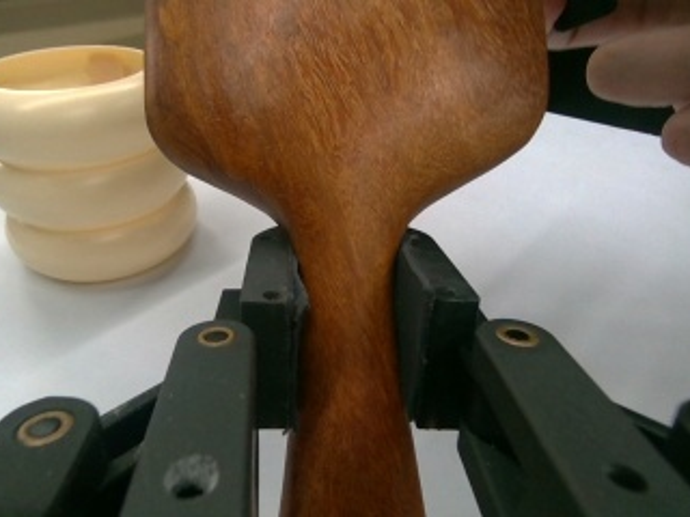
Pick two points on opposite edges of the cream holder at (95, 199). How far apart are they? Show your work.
True size ~ 12.7 cm
Edge pixels: (37, 50), (119, 277)
Apparent size = sqrt((119 - 37)**2 + (277 - 50)**2) = 241 px
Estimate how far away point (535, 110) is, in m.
0.085
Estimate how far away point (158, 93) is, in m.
0.085
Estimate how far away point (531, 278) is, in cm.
25.4
